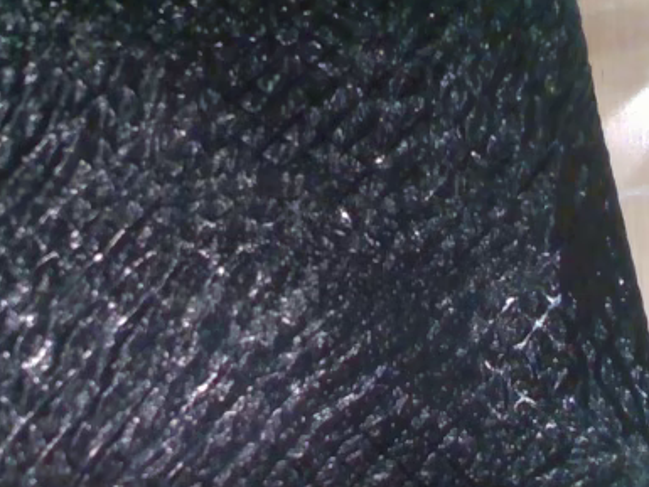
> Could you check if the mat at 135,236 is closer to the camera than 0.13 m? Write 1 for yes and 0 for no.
0
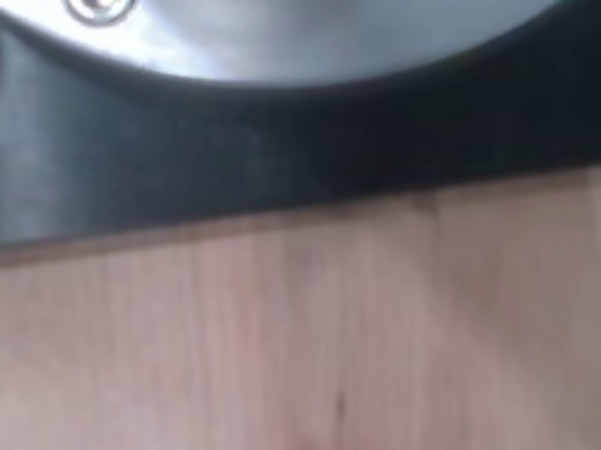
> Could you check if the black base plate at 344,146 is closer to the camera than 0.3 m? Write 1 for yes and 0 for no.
1
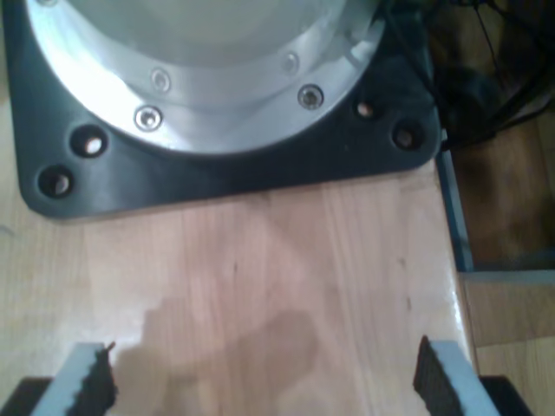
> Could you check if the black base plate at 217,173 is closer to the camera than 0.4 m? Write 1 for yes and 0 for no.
1
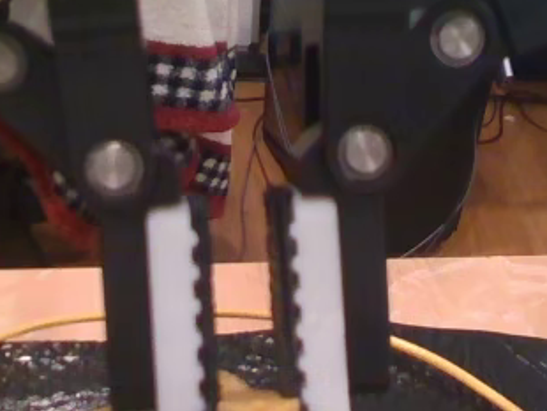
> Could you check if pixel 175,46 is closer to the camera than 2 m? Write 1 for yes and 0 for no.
1
